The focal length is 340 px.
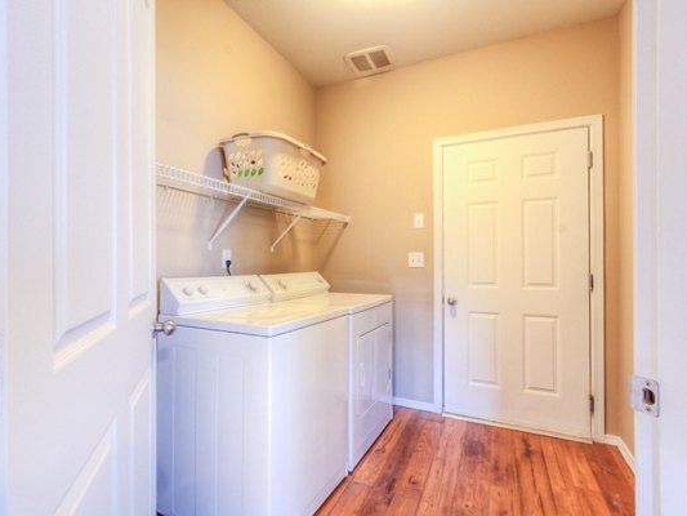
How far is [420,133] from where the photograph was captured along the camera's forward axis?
2602mm

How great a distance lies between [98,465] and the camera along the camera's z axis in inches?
21.8

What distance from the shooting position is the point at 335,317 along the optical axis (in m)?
1.67

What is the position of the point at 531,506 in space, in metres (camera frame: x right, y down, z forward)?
(0.87, 1.15, 1.60)

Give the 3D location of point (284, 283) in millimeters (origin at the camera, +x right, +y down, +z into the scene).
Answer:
(-394, 164, 2191)

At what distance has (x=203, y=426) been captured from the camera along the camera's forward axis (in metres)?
1.30

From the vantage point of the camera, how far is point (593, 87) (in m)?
2.18

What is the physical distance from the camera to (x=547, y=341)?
228 centimetres

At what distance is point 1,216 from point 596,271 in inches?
105

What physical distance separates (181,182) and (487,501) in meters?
2.15

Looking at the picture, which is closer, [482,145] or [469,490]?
[469,490]

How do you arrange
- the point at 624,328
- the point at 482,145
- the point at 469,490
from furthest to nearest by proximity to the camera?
the point at 482,145, the point at 624,328, the point at 469,490

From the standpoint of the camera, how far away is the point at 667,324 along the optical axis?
529mm

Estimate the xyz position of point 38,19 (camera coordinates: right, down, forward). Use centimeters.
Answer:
(-34, -27, 36)

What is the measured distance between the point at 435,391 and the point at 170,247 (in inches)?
81.3

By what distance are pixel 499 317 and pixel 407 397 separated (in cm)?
92

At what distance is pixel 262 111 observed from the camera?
232 centimetres

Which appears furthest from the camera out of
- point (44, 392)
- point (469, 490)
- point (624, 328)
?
point (624, 328)

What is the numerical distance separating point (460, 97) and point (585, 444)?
2420mm

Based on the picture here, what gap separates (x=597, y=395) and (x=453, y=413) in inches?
35.0

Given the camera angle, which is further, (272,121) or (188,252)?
(272,121)

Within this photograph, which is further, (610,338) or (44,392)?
(610,338)

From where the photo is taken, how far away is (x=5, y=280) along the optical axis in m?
0.32
